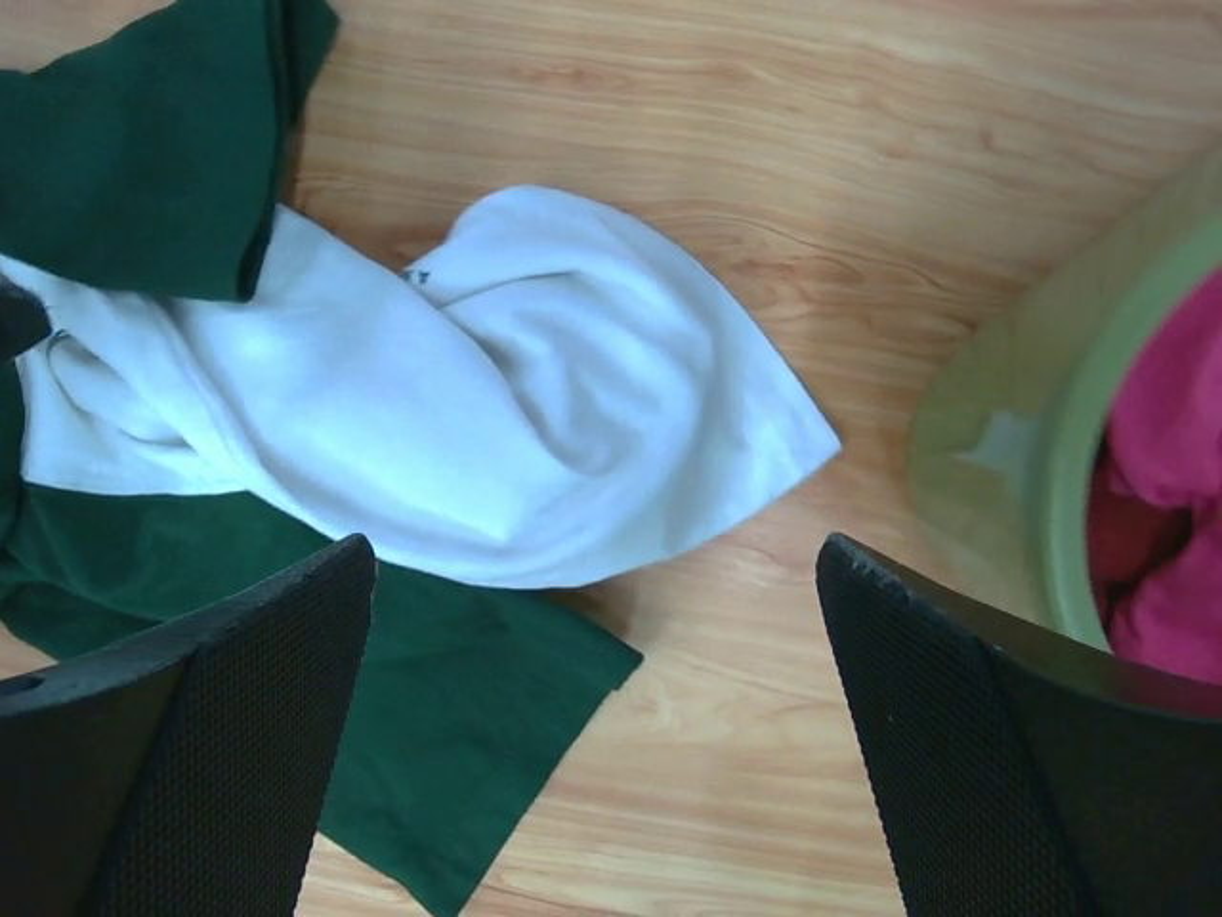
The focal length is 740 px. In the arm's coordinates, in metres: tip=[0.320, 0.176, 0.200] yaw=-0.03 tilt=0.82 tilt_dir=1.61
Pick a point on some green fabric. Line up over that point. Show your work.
Green fabric: pixel (142, 151)
Spot straight below the gripper: (623, 498)
Offset right in the picture ≈ -0.197 m
Offset up in the picture ≈ 0.136 m
Picture right, in the arm's axes = (cos(yaw), sin(yaw)) = (cos(-0.03), sin(-0.03)) = (1.000, -0.030)
Picture up, in the arm's axes = (-sin(yaw), cos(yaw)) = (0.030, 1.000)
Move = offset right · picture right + offset up · picture up = -0.197 · (1.000, -0.030) + 0.136 · (0.030, 1.000) = (-0.193, 0.142) m
Goal = tip + move = (0.320, 0.176) + (-0.193, 0.142) = (0.127, 0.318) m
Distance to move = √((-0.193)² + 0.142²) = 0.240 m
Lined up before the move (within 0.02 m)? 0.240 ≥ 0.02, so no
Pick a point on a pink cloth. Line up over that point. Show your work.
Pink cloth: pixel (1165, 430)
Spot straight below the gripper: (623, 498)
Offset right in the picture ≈ 0.162 m
Offset up in the picture ≈ 0.025 m
Picture right, in the arm's axes = (cos(yaw), sin(yaw)) = (cos(-0.03), sin(-0.03)) = (1.000, -0.030)
Picture up, in the arm's axes = (-sin(yaw), cos(yaw)) = (0.030, 1.000)
Move = offset right · picture right + offset up · picture up = 0.162 · (1.000, -0.030) + 0.025 · (0.030, 1.000) = (0.163, 0.020) m
Goal = tip + move = (0.320, 0.176) + (0.163, 0.020) = (0.483, 0.196) m
Distance to move = √(0.163² + 0.020²) = 0.164 m
Lined up before the move (within 0.02 m)? 0.164 ≥ 0.02, so no
